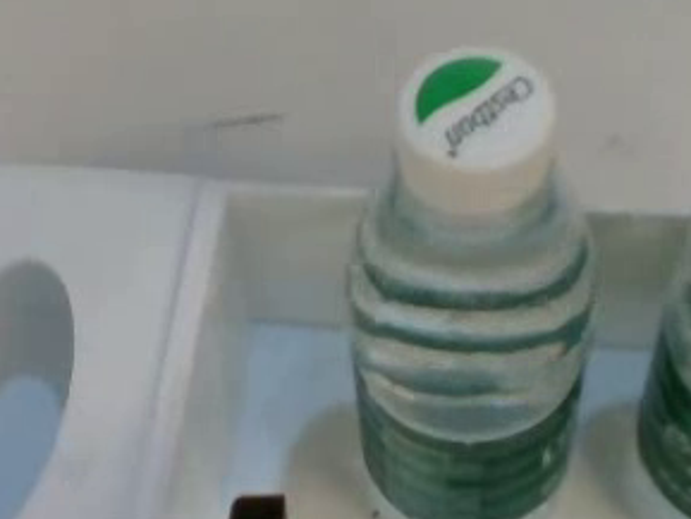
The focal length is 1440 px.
(1) Guess how far the surface at (589, 324) is from the lens.
Solution: ~0.34 m
(2) Please tell me whether the surface at (685, 443) or the surface at (285, 417) is farther from the camera.
Solution: the surface at (285, 417)
(3) Distance of the surface at (426, 448) from the lens?
Solution: ~0.36 m
